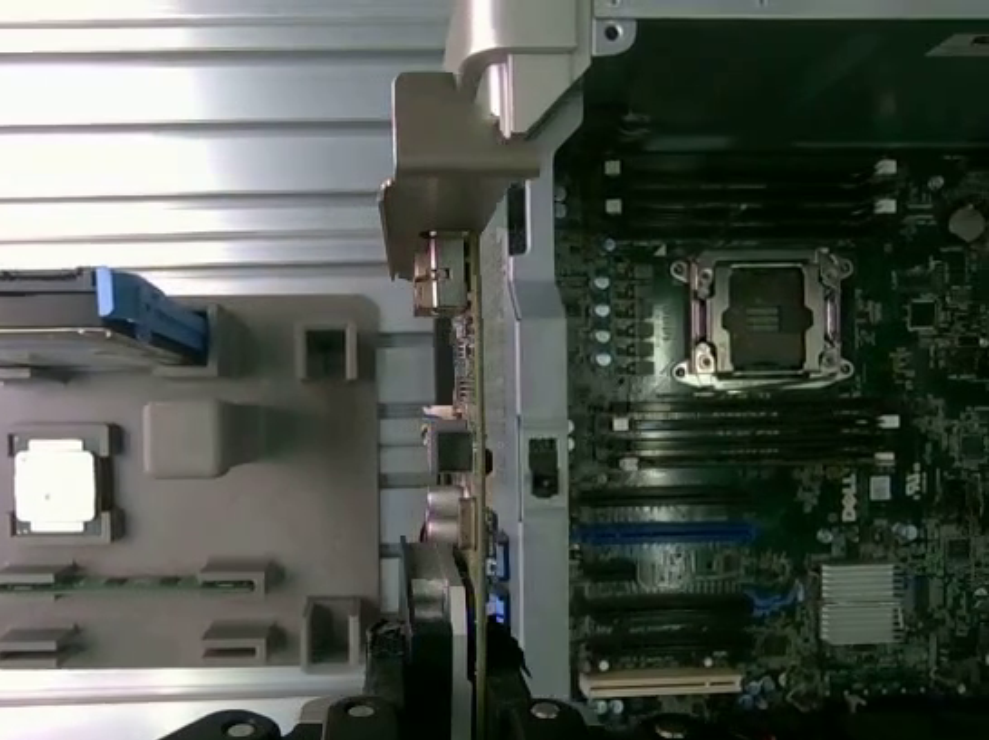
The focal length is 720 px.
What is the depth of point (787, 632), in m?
0.397
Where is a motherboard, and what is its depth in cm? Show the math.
Location: (777, 312)
Edge pixels: (771, 154), (771, 706)
Size in the image = 706 − 154 = 552 px
True size ≈ 30.6 cm
Distance from the camera = focal length × true size ÷ size in the image = 720 × 30.6 ÷ 552 = 39.9 cm
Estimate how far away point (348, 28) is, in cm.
39.8
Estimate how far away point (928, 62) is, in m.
0.286
